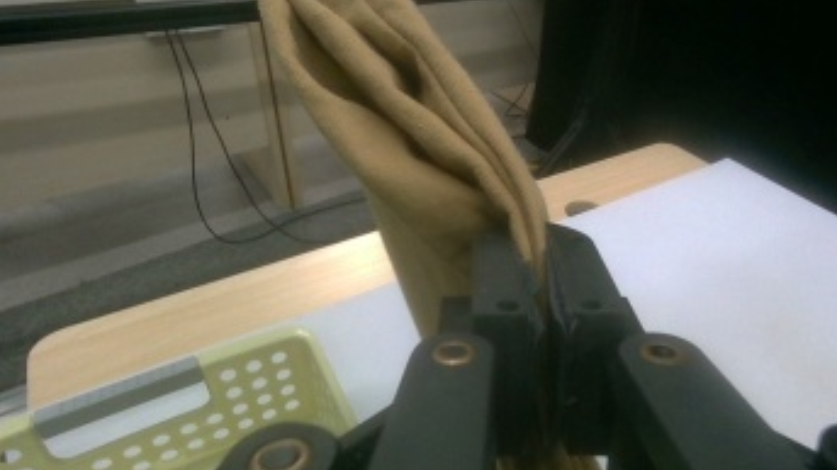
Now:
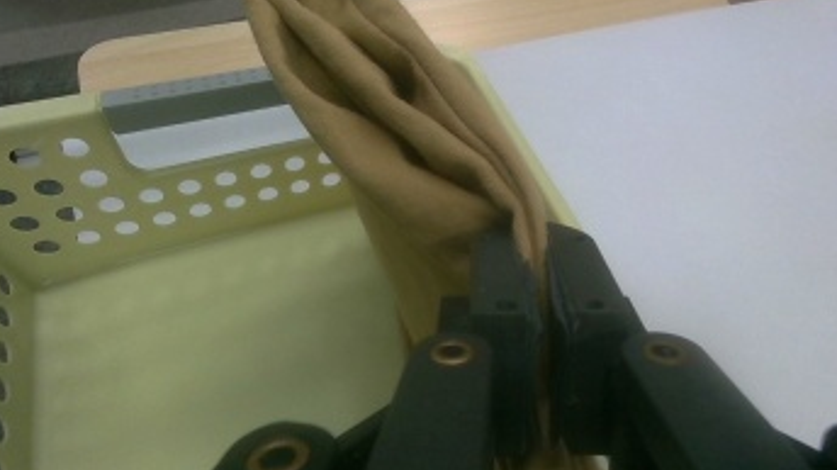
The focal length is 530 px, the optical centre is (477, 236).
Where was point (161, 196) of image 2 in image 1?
out of view
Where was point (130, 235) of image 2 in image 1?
out of view
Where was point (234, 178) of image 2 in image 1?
[140, 450]
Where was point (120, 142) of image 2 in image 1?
[48, 444]
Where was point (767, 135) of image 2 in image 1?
hidden
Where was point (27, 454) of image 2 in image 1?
out of view
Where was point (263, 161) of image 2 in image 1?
[164, 433]
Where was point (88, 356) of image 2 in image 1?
out of view
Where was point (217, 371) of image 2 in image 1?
out of view
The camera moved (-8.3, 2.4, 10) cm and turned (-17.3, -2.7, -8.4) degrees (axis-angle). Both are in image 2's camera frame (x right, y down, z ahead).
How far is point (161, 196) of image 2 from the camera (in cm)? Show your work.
In image 1: out of view, so can't triangulate
Depth by eye ≈ 22.6 cm
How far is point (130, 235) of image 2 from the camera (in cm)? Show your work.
In image 1: out of view, so can't triangulate
Depth by eye ≈ 23.2 cm
